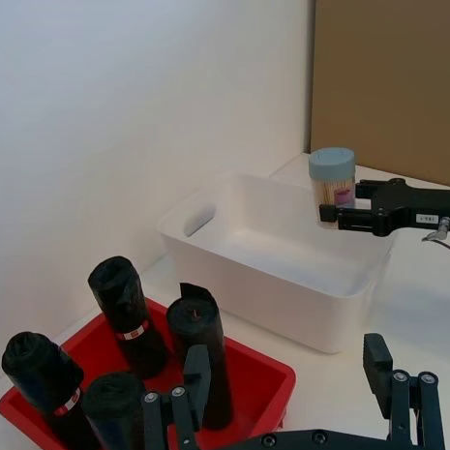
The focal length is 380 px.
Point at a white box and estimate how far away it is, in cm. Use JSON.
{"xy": [246, 239], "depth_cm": 67.2}
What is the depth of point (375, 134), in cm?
84.8
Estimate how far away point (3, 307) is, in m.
0.44
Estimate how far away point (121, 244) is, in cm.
56.6
